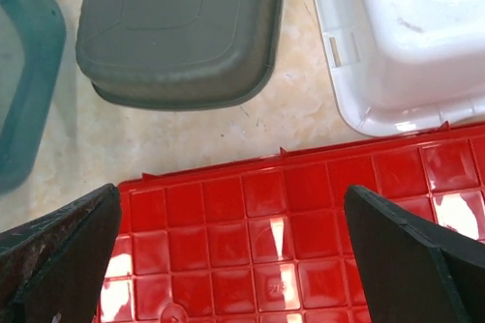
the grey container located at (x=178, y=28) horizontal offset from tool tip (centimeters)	6.8 left
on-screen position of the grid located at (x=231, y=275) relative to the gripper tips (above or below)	below
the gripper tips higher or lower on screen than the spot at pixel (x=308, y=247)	higher
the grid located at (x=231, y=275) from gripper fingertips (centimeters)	20.7
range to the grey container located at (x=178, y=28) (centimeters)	42.0
